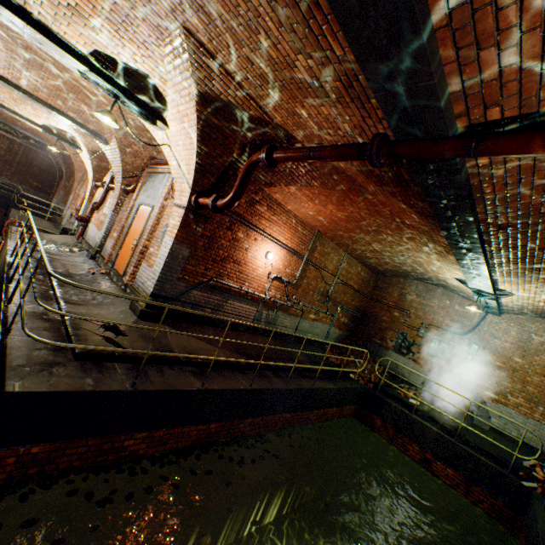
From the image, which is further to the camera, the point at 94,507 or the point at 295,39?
the point at 94,507

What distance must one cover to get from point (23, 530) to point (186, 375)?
2.67 metres

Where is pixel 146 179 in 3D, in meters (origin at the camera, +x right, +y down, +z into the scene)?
(-4.06, -3.00, 8.76)

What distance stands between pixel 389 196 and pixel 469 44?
3309 mm

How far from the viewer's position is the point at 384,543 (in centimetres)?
840

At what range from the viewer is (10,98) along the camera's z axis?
33.0 ft

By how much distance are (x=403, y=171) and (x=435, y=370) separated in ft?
31.8

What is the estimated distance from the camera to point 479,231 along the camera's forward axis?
4562mm

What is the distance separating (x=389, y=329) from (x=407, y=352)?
116cm

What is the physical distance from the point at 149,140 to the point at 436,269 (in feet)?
32.5

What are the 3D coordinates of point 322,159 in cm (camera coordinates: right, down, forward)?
(71, -161, 389)

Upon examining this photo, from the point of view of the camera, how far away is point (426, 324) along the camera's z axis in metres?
11.4

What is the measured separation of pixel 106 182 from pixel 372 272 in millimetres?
12782

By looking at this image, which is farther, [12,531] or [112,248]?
[112,248]

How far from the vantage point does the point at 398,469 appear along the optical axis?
872 centimetres

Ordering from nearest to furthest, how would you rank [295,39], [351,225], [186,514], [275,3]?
[275,3] → [295,39] → [186,514] → [351,225]

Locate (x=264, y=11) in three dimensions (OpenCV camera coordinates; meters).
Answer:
(-0.08, -2.54, 2.65)

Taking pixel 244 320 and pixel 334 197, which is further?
pixel 244 320

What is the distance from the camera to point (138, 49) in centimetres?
409

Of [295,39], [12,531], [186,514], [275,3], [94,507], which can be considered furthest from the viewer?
[186,514]

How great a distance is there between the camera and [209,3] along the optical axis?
2943mm

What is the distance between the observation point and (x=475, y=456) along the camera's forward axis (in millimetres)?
7625

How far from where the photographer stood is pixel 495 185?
3459 mm
